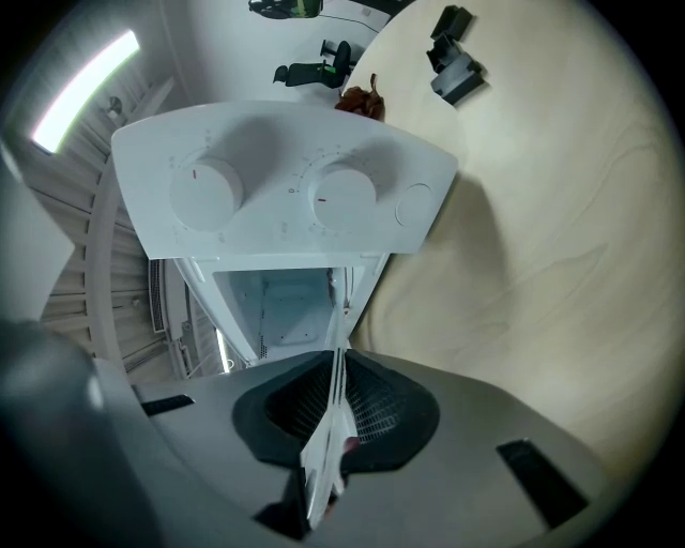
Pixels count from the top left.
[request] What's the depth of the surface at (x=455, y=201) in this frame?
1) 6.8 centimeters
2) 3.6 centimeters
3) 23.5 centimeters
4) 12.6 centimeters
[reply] 4)
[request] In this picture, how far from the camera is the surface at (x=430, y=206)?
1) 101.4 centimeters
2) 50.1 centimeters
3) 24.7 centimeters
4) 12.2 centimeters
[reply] 4)
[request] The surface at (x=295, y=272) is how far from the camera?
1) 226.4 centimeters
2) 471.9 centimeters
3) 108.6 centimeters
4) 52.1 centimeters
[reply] 4)
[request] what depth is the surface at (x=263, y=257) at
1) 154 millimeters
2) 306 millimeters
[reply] 1)
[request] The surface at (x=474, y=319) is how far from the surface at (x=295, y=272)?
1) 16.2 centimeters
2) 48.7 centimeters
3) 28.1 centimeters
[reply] 2)
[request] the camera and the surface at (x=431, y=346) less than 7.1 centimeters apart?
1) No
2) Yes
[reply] 1)
